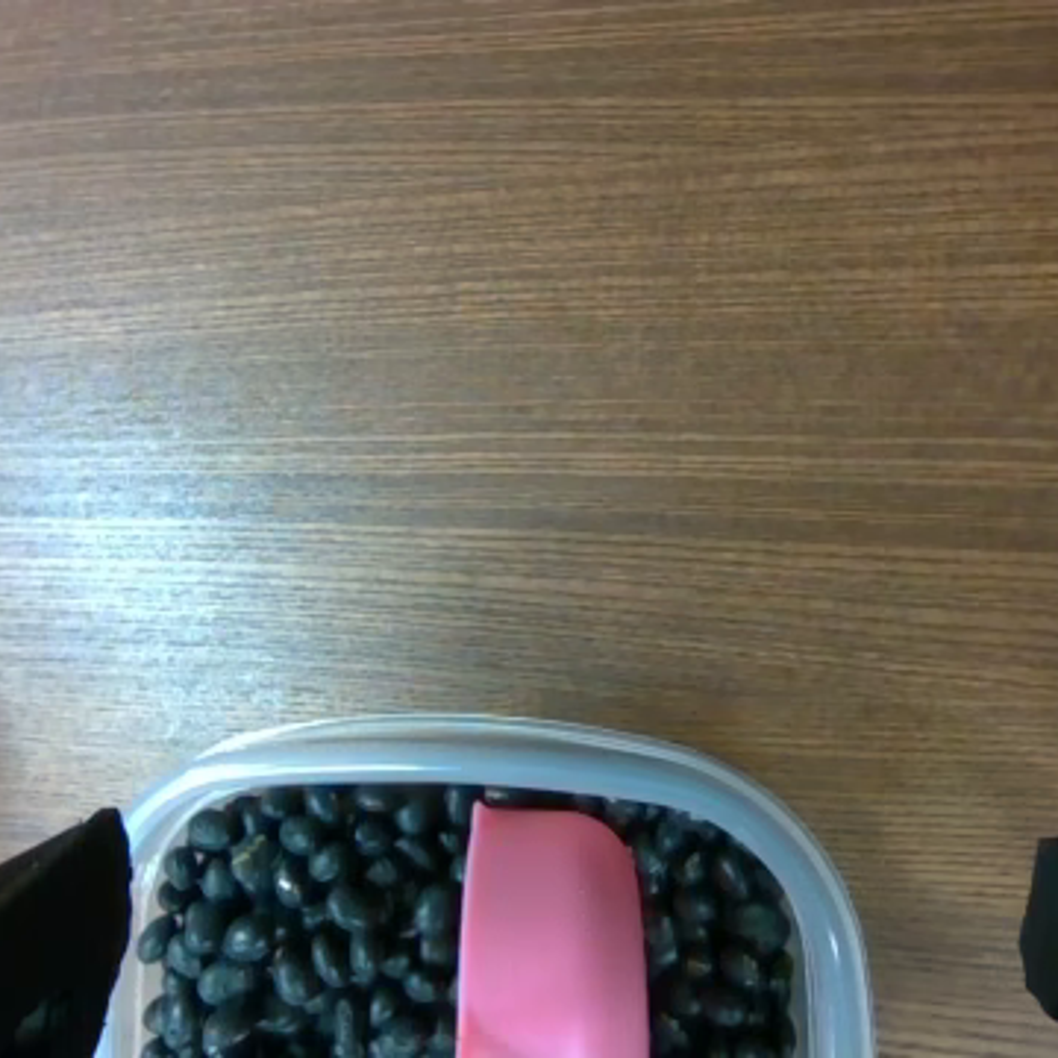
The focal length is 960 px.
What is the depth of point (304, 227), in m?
0.288
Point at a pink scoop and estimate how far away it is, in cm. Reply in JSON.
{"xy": [553, 985], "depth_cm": 17.6}
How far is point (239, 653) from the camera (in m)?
0.280
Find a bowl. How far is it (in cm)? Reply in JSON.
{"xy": [489, 750], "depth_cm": 18.9}
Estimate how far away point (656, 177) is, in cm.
26.6
